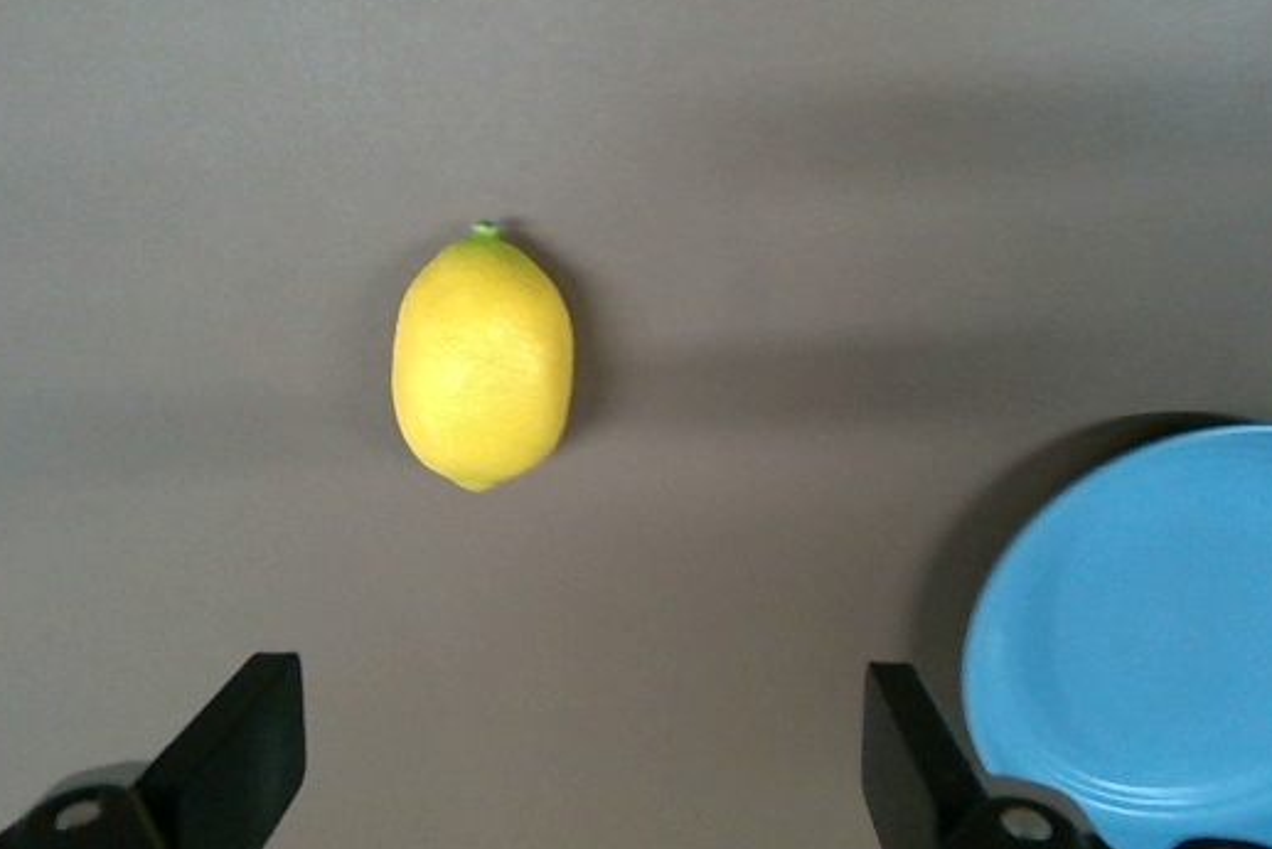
In terms of the image's left and right, which way does the lemon go to reach the plate at (1196, 633)?
right
Is the lemon narrow enough to fit between fingers with a 4.6 centimeters opening? Write 1 for yes and 0 for no.
0
which way does the lemon move in the image to get to the plate at (1196, 633), up or down?
down
